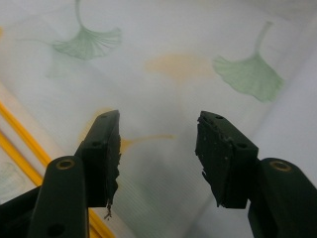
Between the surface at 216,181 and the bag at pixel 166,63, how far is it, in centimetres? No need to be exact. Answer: 11 centimetres.
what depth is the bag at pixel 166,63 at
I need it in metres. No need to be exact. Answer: 0.18 metres.
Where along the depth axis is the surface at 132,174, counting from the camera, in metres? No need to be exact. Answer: 0.14 metres.
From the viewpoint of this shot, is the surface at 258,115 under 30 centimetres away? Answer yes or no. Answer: Yes.
